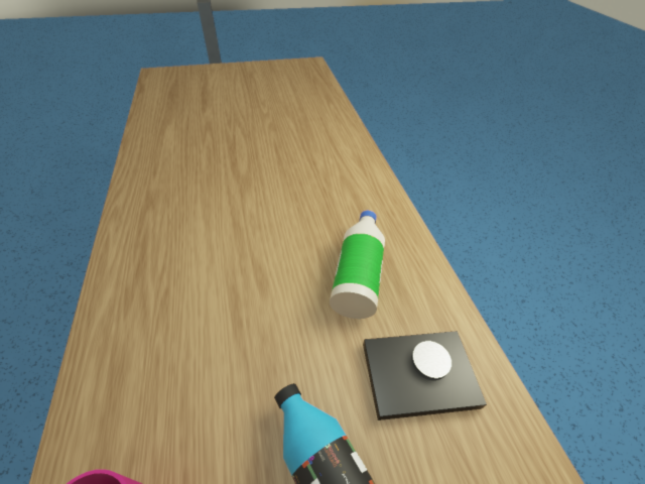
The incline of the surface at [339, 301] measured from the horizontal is 90°.
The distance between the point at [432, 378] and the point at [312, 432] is 18 cm.
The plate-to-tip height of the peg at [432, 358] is 1 cm.
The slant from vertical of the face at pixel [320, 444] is 86°.
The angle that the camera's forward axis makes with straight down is 42°.
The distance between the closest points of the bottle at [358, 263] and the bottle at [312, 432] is 13 cm.
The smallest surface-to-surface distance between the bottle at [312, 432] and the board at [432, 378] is 5 cm.
